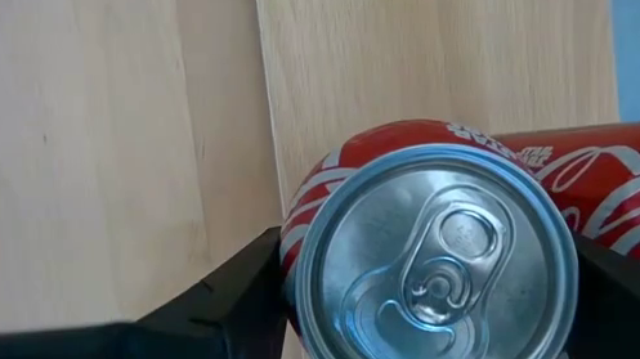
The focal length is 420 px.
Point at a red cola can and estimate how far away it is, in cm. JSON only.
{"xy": [428, 248], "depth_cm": 8.0}
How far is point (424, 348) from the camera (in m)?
0.081
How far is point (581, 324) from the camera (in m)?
0.086
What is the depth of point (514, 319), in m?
0.083
